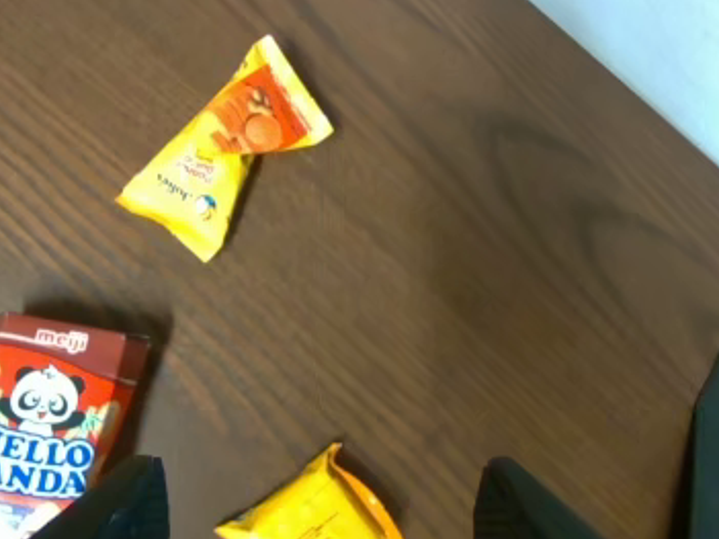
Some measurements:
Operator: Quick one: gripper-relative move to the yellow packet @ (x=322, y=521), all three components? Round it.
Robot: right 0.00 m; down 0.20 m; forward 0.18 m
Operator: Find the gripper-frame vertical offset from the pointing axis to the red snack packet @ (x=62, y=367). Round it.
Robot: down 0.11 m
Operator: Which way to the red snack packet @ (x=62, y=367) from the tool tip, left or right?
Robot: left
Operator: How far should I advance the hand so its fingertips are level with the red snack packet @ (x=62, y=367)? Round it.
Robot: roughly 0.19 m
